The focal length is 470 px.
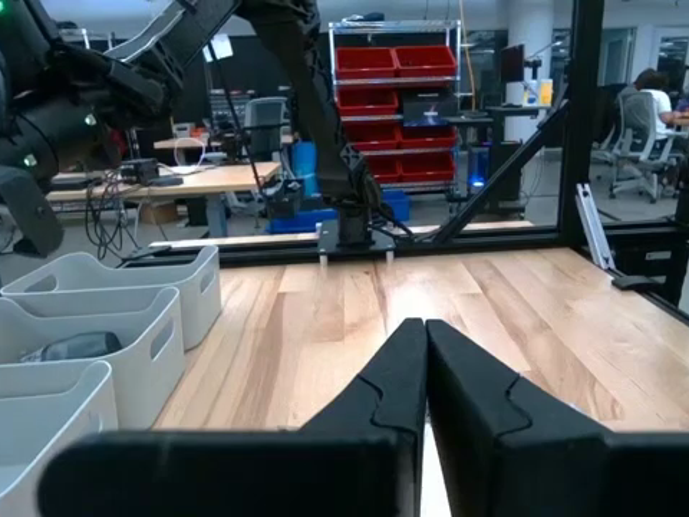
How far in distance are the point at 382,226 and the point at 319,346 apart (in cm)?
37.8

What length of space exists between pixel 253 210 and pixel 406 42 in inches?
78.41

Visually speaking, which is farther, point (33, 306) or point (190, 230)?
point (190, 230)

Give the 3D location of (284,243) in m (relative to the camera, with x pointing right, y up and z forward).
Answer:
(-0.102, 0.026, 0.828)

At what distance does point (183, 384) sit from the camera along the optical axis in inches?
17.93

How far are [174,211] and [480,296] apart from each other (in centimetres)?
355.6

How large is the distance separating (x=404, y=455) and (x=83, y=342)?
494 mm

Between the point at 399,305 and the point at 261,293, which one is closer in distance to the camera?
the point at 399,305

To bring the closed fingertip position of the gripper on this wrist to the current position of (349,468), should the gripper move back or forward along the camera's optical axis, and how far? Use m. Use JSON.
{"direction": "back", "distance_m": 0.073}

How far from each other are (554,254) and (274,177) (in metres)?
1.876

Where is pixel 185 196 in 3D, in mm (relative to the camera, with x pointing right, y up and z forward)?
(-645, 256, 1967)

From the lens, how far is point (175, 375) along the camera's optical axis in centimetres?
44.7

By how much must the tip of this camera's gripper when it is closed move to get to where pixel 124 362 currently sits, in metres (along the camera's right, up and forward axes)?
(-0.180, -0.056, 0.244)

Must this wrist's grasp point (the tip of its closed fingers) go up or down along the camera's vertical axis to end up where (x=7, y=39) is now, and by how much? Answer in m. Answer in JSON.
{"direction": "up", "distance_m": 0.164}

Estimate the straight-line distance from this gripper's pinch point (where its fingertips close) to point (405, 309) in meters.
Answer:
0.472

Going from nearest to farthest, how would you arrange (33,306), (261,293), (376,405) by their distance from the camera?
1. (376,405)
2. (33,306)
3. (261,293)

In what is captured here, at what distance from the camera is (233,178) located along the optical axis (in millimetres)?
2126

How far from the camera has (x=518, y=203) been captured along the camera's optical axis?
350.6 centimetres

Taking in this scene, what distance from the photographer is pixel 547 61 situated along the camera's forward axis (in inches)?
146.53

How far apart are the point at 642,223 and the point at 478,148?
293.8 cm

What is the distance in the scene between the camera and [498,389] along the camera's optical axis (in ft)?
0.222

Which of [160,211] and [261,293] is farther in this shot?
[160,211]

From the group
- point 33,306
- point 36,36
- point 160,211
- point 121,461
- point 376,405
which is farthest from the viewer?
point 160,211

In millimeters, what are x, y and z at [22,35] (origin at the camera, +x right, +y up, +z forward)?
(-216, 150, 331)

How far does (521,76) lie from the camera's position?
10.932ft

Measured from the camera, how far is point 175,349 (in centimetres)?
44.8

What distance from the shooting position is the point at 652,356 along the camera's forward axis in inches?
16.95
